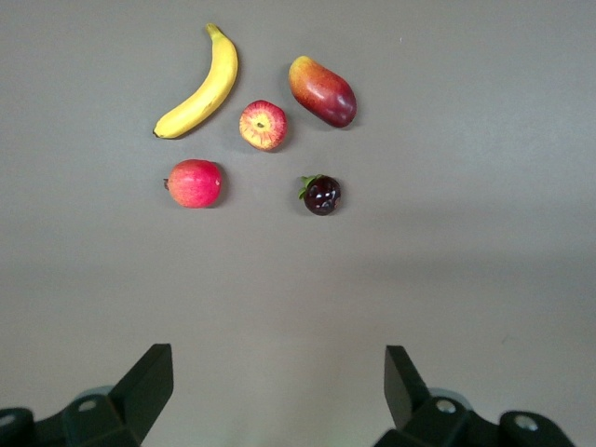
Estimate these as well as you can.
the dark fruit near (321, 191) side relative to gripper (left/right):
Right.
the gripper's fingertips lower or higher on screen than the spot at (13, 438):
Higher.
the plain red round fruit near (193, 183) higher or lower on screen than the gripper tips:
Higher.
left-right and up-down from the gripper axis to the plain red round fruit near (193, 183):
Left by 14.9 cm, up by 9.4 cm.
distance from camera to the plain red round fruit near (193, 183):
53.0 cm.
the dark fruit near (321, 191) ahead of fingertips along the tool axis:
38.6 cm.
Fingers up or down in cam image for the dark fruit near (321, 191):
Up.
